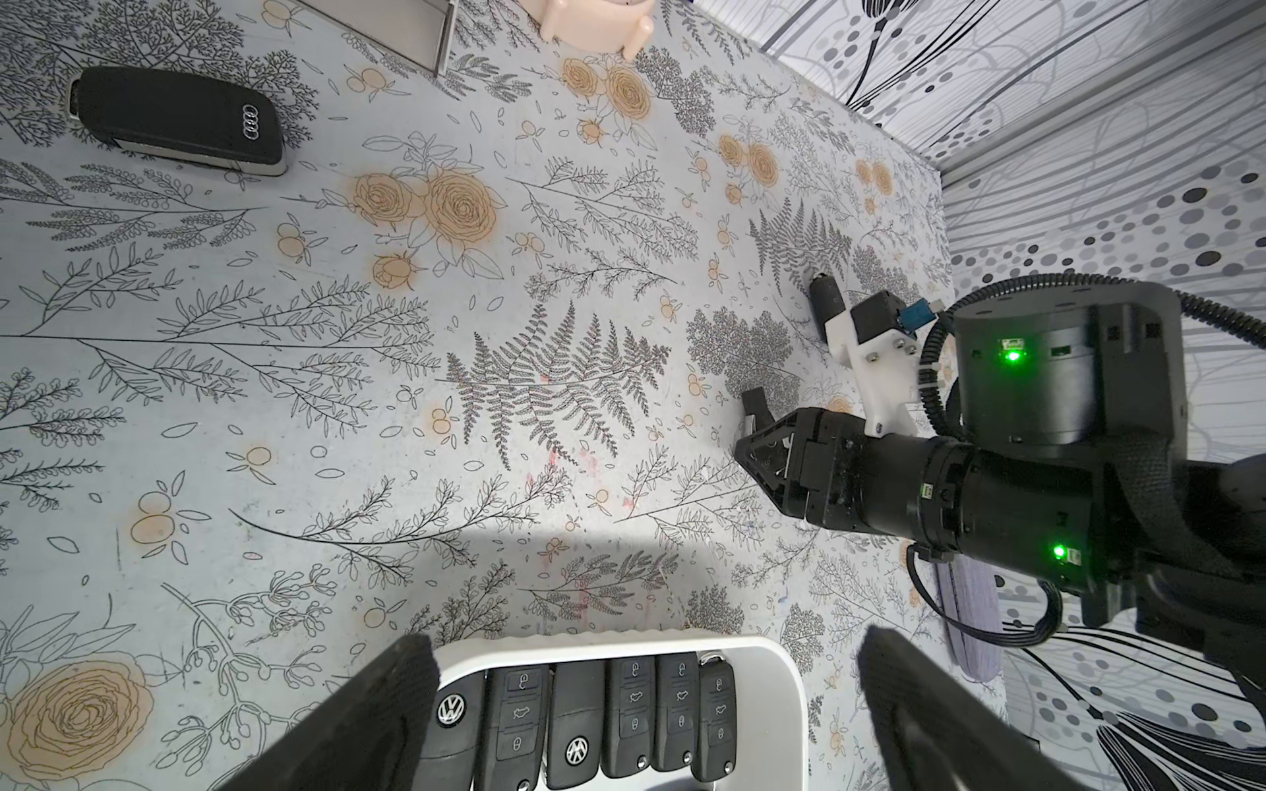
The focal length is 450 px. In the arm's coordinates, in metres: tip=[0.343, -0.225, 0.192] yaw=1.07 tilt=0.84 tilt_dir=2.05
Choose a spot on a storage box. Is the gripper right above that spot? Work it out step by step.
Storage box: at (616, 647)
Going straight down, the gripper lands at: (467, 554)
Offset right in the picture ≈ 0.058 m
Offset up in the picture ≈ -0.038 m
Picture right, in the arm's axes = (cos(yaw), sin(yaw)) = (cos(1.07), sin(1.07)) = (0.480, 0.877)
Picture up, in the arm's axes = (-sin(yaw), cos(yaw)) = (-0.877, 0.480)
Move = offset right × picture right + offset up × picture up = 0.058 × (0.480, 0.877) + (-0.038) × (-0.877, 0.480) = (0.061, 0.033) m
Goal = tip + move = (0.343, -0.225) + (0.061, 0.033) = (0.404, -0.192) m
Length of the move = √(0.061² + 0.033²) = 0.069 m
Lined up (within 0.02 m)? 0.069 ≥ 0.02, so no
